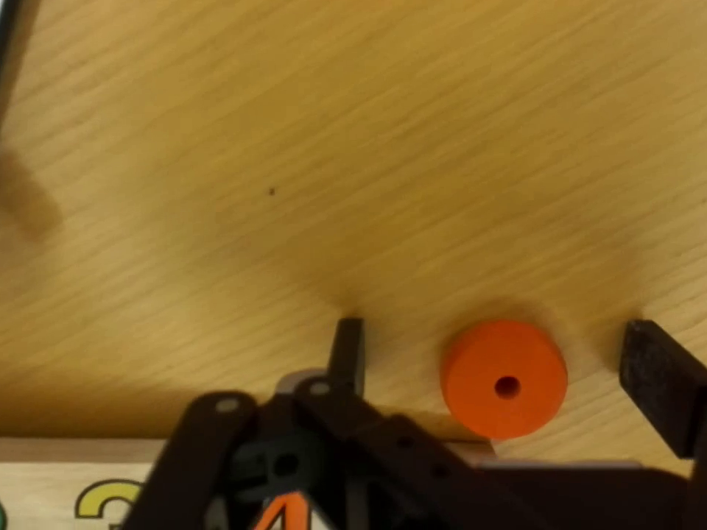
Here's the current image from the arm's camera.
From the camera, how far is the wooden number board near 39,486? Roughly 15.9 centimetres from the viewpoint.
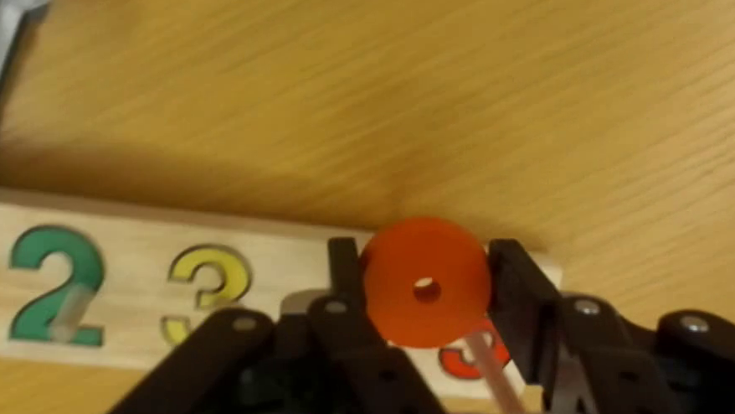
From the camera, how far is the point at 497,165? Roughly 20.2 centimetres from the viewpoint.
